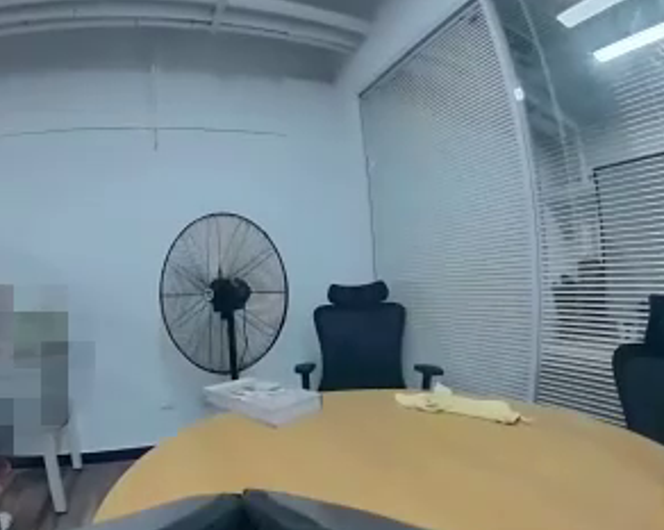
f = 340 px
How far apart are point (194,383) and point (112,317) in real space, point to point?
Approx. 64 centimeters
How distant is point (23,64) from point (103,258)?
Approx. 147 centimeters
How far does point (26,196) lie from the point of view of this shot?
Approx. 151 centimeters
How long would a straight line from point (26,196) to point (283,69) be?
Approx. 197 centimeters
